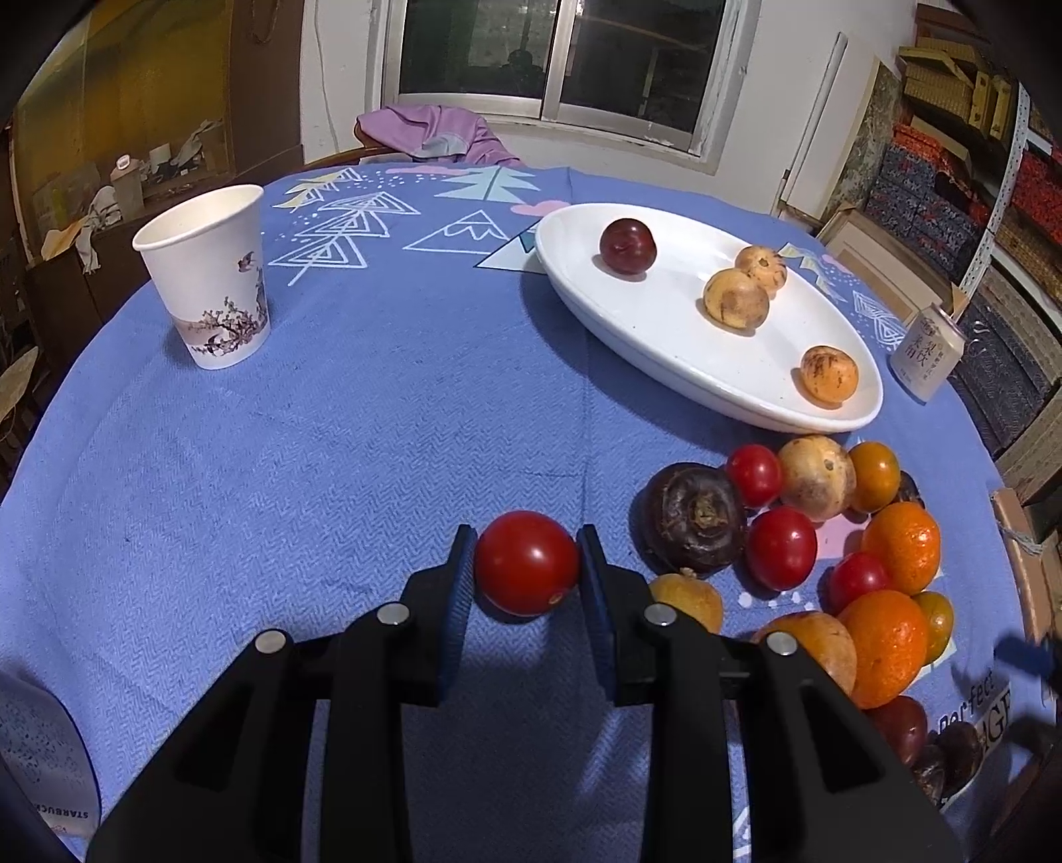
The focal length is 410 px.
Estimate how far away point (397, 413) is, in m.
0.17
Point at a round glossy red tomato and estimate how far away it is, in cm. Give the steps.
Pixel: (525, 555)
Endpoints: (486, 528), (563, 597)
Size in the image = sqrt((563 - 486)^2 + (597 - 528)^2) = 103 px
Actual size: about 2.9 cm
Depth = focal length * actual size / size in the image = 410 * 2.9 / 103 = 11.5 cm
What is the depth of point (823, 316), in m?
0.26
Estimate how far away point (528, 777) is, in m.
0.09
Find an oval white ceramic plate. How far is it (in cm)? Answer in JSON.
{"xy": [650, 318], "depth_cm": 23.3}
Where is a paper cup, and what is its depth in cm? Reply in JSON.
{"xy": [200, 249], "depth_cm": 12.2}
